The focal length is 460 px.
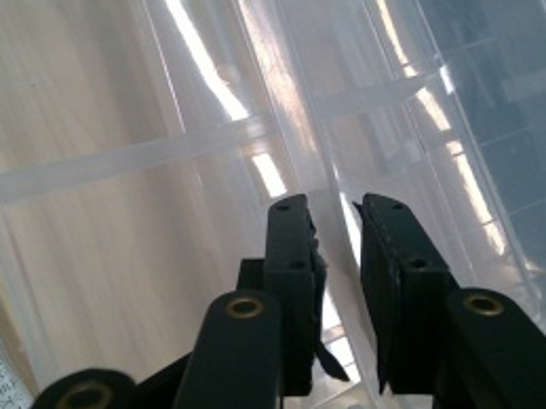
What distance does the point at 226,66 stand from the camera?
0.985ft

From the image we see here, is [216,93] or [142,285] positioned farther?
[216,93]

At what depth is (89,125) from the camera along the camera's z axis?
27.1 centimetres

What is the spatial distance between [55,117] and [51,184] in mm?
39

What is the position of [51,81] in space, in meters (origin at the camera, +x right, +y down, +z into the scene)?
(-0.127, -0.071, 0.269)

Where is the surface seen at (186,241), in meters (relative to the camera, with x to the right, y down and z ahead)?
(-0.051, 0.022, 0.275)

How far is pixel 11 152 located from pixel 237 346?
0.795 feet

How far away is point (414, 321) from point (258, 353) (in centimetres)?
2.9

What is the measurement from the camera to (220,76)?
29.7 centimetres

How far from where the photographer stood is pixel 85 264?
257mm

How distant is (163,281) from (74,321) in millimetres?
50

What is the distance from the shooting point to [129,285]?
0.261 metres

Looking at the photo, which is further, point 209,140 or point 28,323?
point 209,140

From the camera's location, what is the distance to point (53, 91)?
0.881 ft

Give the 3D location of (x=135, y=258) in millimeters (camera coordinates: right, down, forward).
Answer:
(-77, 31, 265)

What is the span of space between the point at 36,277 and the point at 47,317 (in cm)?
2.2

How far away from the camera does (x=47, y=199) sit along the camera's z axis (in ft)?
0.845

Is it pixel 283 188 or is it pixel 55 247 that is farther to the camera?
pixel 283 188

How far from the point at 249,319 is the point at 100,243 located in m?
0.215

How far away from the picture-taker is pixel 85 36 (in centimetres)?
28.0

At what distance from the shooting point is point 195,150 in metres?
0.285
